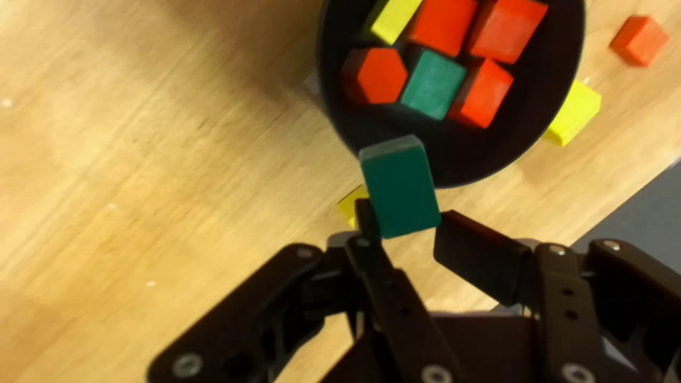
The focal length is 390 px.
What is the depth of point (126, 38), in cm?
24.8
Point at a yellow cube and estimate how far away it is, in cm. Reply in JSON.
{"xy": [396, 19], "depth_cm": 24.7}
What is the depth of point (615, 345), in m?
0.11
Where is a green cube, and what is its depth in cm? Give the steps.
Position in the image: (433, 85)
Edge pixels: (419, 112), (445, 57)
Size in pixels = √((445 − 419)² + (112 − 57)²) = 61 px
Real size ≈ 4.0 cm
Depth = focal length × real size ÷ size in pixels = 390 × 4.0 ÷ 61 = 25.6 cm
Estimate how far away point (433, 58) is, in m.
0.26
